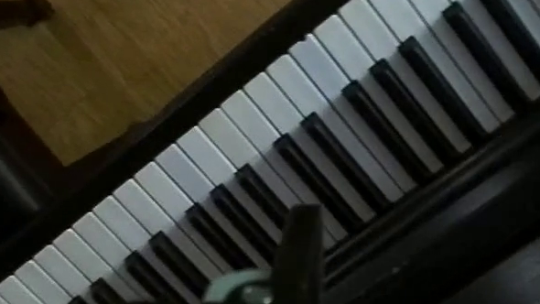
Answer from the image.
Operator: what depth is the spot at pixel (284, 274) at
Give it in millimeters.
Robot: 128
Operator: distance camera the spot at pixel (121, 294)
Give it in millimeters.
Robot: 596
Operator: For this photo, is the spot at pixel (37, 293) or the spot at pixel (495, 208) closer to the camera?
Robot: spot at pixel (495, 208)
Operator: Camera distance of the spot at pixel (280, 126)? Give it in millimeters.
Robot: 533
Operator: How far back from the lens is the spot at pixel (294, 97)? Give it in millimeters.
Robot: 524
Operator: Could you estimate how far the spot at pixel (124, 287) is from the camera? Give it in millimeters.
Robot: 594
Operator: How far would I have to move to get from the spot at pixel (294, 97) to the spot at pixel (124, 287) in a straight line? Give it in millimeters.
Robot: 223
